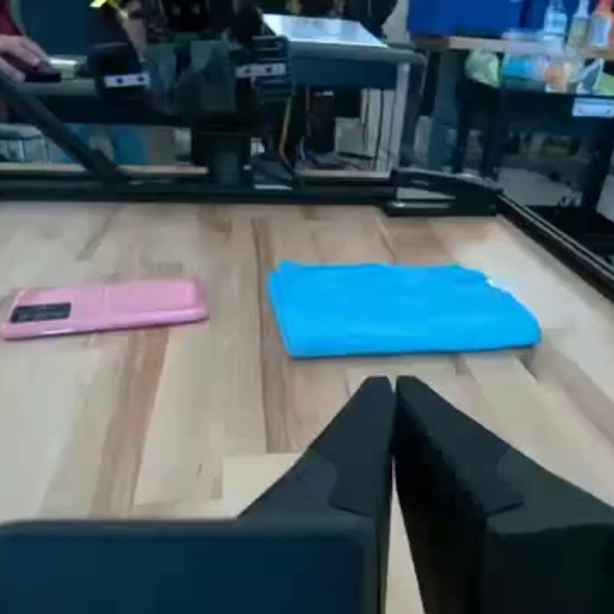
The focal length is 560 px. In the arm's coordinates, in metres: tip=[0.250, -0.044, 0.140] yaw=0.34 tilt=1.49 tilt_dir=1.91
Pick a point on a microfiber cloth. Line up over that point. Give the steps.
Microfiber cloth: pixel (396, 307)
Where the gripper would land: below the image
Gap right in the image ≈ 0.041 m
Gap up in the image ≈ 0.325 m
Image right, in the arm's axes = (cos(yaw), sin(yaw)) = (cos(0.34), sin(0.34)) = (0.943, 0.333)
Image up, in the arm's axes = (-sin(yaw), cos(yaw)) = (-0.333, 0.943)
Move = gap right * image right + gap up * image up = 0.041 * (0.943, 0.333) + 0.325 * (-0.333, 0.943) = (-0.070, 0.320) m
New position = tip + move = (0.250, -0.044) + (-0.070, 0.320) = (0.180, 0.276) m
Distance to move = sqrt((-0.070)^2 + 0.320^2) = 0.328 m
Lined up already (within 0.02 m)? 0.328 >= 0.02, so no
